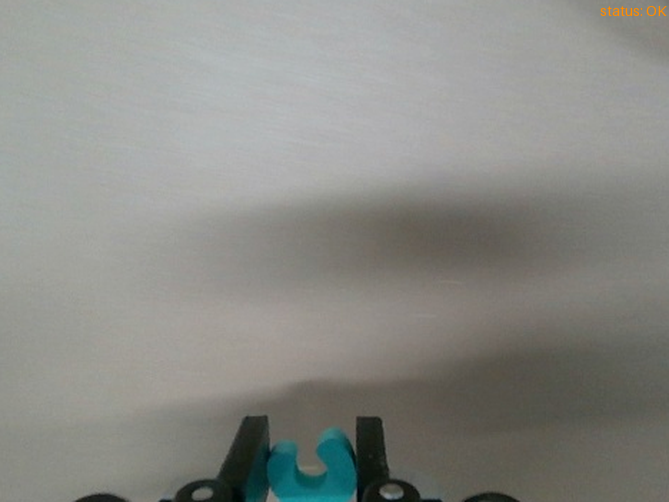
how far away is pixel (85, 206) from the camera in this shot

7.6 in

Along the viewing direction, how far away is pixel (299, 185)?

7.3 in

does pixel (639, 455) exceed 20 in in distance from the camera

no

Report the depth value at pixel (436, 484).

7.9 in

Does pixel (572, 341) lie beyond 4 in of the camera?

yes

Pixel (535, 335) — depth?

7.4 in

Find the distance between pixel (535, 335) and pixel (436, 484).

2.6 in

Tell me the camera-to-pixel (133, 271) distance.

7.7 in

